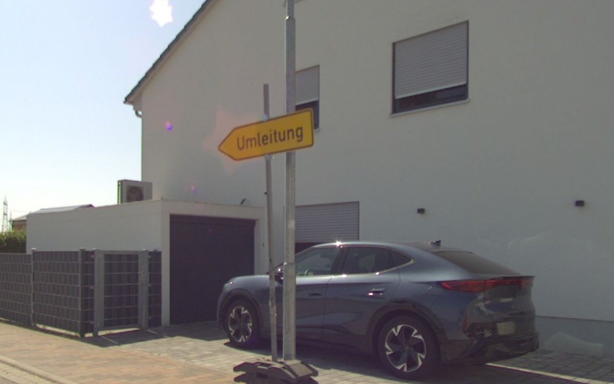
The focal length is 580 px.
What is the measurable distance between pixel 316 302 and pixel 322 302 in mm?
93

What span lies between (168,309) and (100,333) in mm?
1471

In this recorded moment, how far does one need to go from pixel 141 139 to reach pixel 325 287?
10.5 m

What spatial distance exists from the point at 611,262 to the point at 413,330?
367 cm

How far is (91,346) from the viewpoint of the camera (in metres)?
8.35

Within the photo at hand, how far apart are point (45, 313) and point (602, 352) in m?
9.23

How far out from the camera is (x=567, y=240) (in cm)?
935

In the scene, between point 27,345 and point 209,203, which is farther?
point 209,203

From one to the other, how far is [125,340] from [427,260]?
505 cm

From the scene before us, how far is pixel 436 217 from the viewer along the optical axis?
10639mm

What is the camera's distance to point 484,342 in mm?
6398

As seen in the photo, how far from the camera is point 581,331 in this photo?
9114 millimetres

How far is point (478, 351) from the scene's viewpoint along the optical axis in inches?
248

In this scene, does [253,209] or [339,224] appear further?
[253,209]

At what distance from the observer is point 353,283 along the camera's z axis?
7271 millimetres

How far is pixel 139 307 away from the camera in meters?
10.2

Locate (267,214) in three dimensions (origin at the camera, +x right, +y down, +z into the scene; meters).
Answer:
(-0.90, 0.50, 13.12)

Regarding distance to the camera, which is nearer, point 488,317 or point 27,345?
point 488,317

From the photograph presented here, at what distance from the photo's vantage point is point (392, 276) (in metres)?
6.99

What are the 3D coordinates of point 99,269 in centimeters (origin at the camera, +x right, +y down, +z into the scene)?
(-359, 129, 960)

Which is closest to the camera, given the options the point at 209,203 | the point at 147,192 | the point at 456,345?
the point at 456,345

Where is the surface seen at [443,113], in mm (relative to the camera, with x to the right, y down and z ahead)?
(2300, -1297, 10754)

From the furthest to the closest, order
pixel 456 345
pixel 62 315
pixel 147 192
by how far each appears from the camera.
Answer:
pixel 147 192 → pixel 62 315 → pixel 456 345
